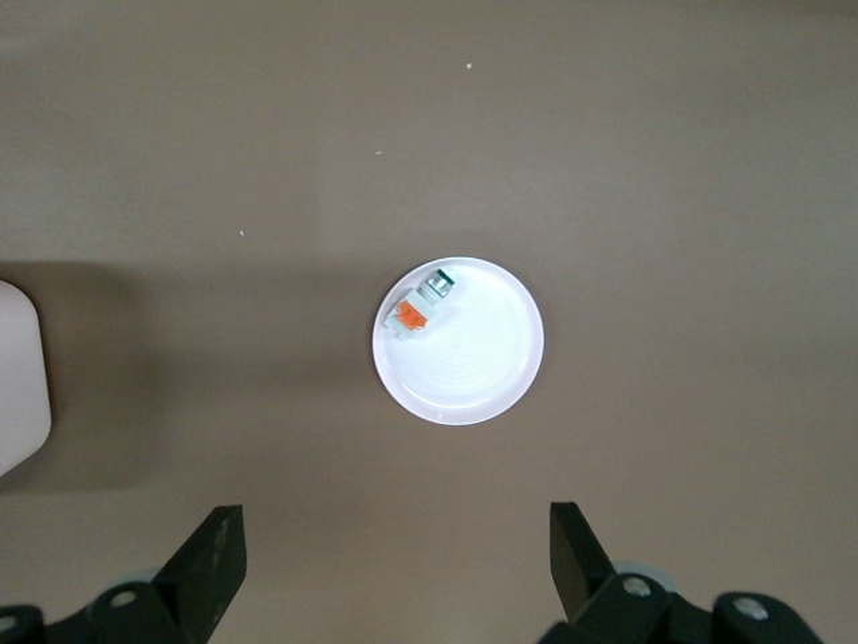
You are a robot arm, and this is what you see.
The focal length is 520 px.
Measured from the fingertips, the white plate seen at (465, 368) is 422 millimeters away.
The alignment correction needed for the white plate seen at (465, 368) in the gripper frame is 53 millimeters right and 38 millimeters down.
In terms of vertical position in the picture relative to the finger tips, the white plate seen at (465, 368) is further up.
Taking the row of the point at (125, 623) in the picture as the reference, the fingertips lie above it.
